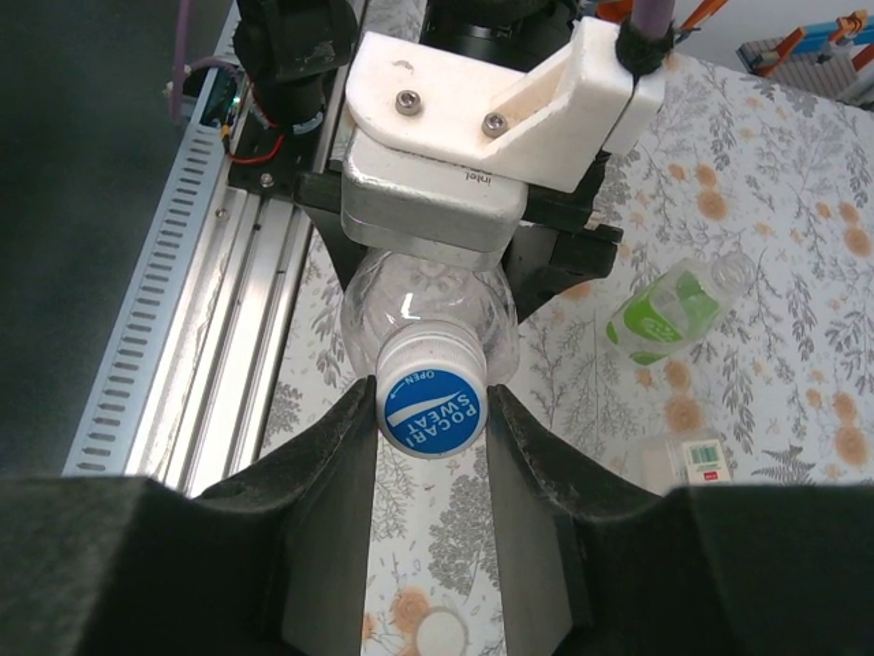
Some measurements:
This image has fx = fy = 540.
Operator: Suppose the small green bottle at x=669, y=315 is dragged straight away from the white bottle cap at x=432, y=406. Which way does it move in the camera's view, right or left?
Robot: right
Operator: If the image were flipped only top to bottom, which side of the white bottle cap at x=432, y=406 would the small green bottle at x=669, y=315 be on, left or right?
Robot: right
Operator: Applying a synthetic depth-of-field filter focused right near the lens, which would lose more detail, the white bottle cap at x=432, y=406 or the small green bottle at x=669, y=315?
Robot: the small green bottle
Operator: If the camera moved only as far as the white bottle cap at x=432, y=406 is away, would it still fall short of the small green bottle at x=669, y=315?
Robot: yes
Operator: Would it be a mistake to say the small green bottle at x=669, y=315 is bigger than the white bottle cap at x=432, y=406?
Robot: no
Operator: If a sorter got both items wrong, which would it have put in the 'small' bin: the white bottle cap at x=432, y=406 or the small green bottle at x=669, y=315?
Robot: the small green bottle
